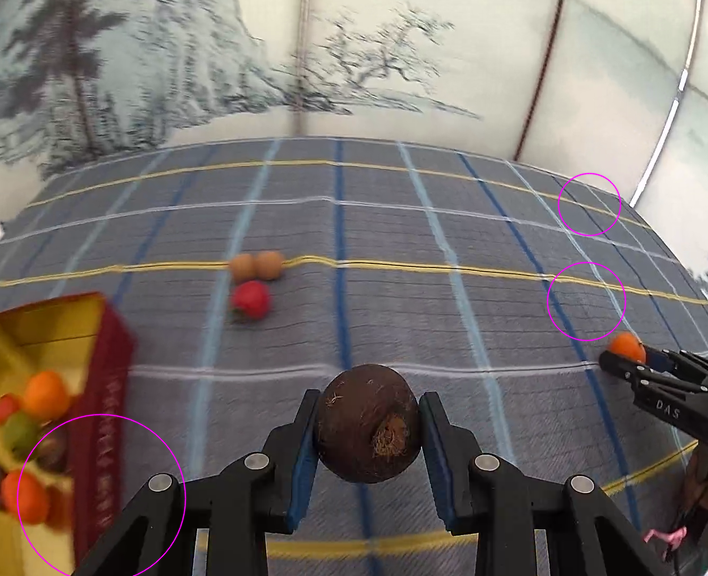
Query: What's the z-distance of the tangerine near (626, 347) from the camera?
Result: 208 millimeters
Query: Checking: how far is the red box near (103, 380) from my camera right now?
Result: 153 millimeters
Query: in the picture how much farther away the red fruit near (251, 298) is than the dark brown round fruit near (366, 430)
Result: 136 millimeters
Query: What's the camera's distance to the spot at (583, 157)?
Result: 635 millimeters
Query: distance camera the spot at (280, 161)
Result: 440 millimeters
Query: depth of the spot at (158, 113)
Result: 523 millimeters
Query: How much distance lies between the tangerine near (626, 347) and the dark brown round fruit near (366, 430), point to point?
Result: 262 millimeters
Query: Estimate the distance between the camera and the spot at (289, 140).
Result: 504 millimeters
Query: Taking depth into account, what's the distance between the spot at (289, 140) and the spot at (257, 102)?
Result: 169 millimeters
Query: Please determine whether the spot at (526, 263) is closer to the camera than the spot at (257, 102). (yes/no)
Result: yes
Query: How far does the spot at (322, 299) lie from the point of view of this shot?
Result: 256 millimeters
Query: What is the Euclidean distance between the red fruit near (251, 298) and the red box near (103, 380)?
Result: 120 millimeters
